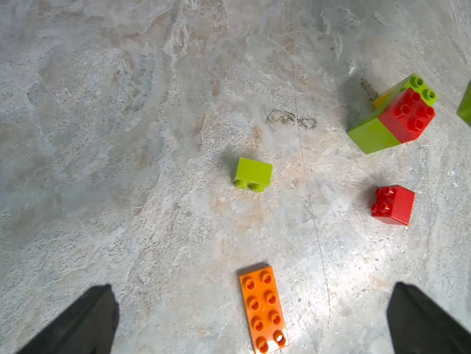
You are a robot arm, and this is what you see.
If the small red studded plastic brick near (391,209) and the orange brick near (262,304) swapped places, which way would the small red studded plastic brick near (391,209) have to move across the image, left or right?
Left
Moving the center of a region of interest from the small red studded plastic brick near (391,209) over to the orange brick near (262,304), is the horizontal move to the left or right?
Left
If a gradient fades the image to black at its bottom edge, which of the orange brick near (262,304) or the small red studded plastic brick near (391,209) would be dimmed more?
The orange brick
